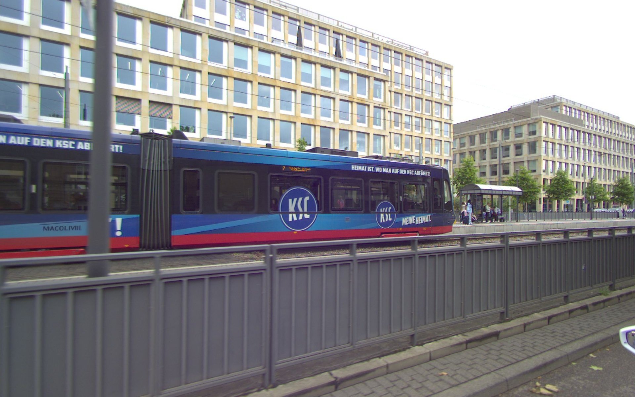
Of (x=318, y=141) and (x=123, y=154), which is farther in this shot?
(x=318, y=141)

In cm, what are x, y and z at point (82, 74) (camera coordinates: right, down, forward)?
(-135, -69, 185)

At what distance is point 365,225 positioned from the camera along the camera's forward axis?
12.5 m

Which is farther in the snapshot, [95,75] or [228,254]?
[228,254]

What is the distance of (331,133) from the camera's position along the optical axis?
41665 millimetres

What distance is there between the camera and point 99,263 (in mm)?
8304

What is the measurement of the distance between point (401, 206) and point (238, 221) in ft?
22.5

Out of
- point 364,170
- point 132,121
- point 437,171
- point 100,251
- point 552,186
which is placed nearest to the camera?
point 100,251

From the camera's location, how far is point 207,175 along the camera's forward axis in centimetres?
955

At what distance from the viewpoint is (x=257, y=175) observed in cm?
1051

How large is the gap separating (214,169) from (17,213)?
4.58 metres

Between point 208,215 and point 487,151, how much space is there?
79237 mm

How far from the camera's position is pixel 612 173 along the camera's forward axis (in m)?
70.6

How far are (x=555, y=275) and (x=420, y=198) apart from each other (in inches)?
516

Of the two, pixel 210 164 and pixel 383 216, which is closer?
pixel 210 164

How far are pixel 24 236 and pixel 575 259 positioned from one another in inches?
430

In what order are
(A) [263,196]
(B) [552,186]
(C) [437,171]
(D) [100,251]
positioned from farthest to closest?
1. (B) [552,186]
2. (C) [437,171]
3. (A) [263,196]
4. (D) [100,251]

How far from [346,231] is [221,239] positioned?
4.53m

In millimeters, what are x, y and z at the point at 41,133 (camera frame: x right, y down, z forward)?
(-6631, -1535, 7747)

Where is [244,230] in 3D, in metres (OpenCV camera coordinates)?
(-2.34, 0.87, 10.15)

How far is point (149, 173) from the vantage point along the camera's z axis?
8.99 meters

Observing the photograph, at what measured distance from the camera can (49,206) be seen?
7.71 meters

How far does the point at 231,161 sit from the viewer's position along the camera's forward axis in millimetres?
9999
